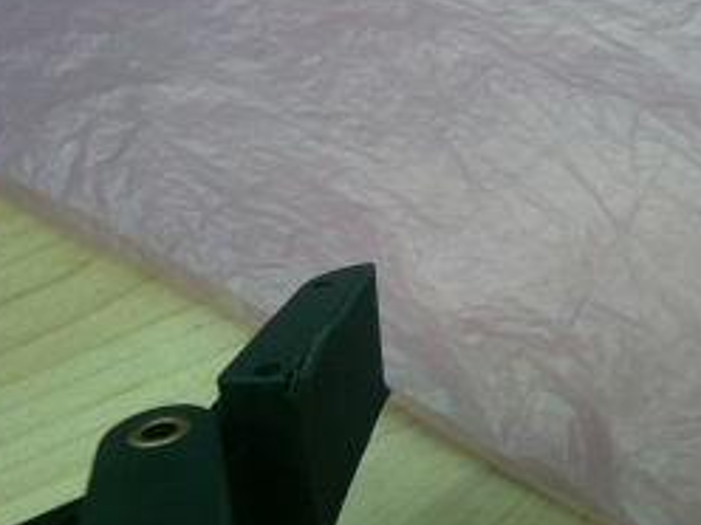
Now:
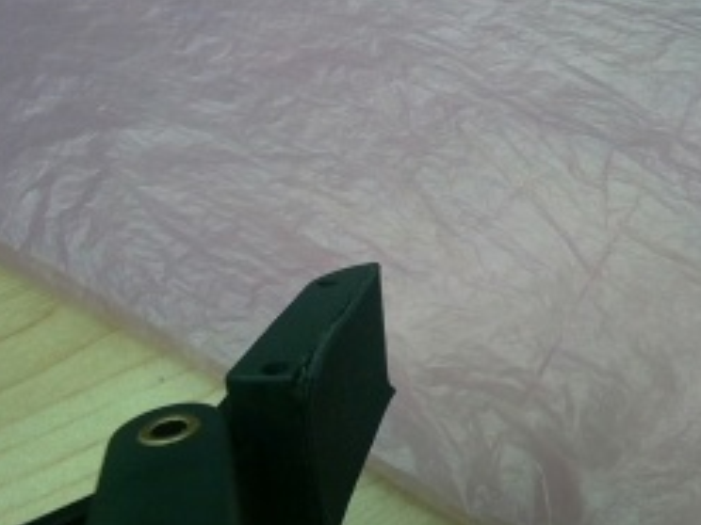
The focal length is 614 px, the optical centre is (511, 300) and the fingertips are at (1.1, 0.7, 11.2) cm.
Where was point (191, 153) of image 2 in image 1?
[222, 109]
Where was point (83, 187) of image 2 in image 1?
[119, 140]
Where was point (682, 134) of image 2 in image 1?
out of view
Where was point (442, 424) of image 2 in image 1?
[475, 370]
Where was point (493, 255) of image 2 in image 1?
[522, 210]
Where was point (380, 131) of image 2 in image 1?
[408, 90]
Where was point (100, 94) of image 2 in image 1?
[131, 51]
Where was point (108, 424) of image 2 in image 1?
[147, 369]
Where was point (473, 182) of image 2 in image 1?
[502, 140]
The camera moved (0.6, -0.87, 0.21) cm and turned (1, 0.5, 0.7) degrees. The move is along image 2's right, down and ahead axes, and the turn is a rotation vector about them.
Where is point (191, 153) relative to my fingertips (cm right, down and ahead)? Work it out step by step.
In image 1: (222, 109)
Lens distortion: small
Corrected for the turn = (222, 109) rotated by (-1, -0.5, -0.7) degrees = (215, 123)
Parallax in y = 123 − 153 = -30 px
Pixels from centre = 123 − 300 = -177 px
Depth = (focal length × move down − pixels from centre × move ahead) / parallax = (614 × (-0.87) − (-177) × 0.21) / (-30) = (-534.18 − (-37.17)) / (-30) = -497.01 / (-30) = 16.6 cm
Right of the camera = (x − centre x) × depth / focal length = (191 − 511) × 16.6 / 614 = -8.7 cm
Down from the camera = (y − centre y) × depth / focal length = (153 − 300) × 16.6 / 614 = -4.0 cm
From the fingertips = (right, down, depth) − fingertips = (-8.7, -4.0, 16.6) − (1.1, 0.7, 11.2) = (-9.8, -4.7, 5.4) cm
If I closed now, would that point be between the fingertips? no
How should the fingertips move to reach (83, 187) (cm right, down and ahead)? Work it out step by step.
In image 1: (119, 140)
Lens distortion: small
Corrected for the turn = (119, 140) rotated by (-1, -0.5, -0.7) degrees = (111, 155)
Parallax in y = 155 − 187 = -32 px
Pixels from centre = 155 − 300 = -145 px
Depth = (focal length × move down − pixels from centre × move ahead) / parallax = (614 × (-0.87) − (-145) × 0.21) / (-32) = (-534.18 − (-30.45)) / (-32) = -503.73 / (-32) = 15.7 cm
Right of the camera = (x − centre x) × depth / focal length = (83 − 511) × 15.7 / 614 = -10.9 cm
Down from the camera = (y − centre y) × depth / focal length = (187 − 300) × 15.7 / 614 = -2.9 cm
From the fingertips = (right, down, depth) − fingertips = (-10.9, -2.9, 15.7) − (1.1, 0.7, 11.2) = (-12.0, -3.6, 4.5) cm
If I closed now, would that point be between the fingertips? no
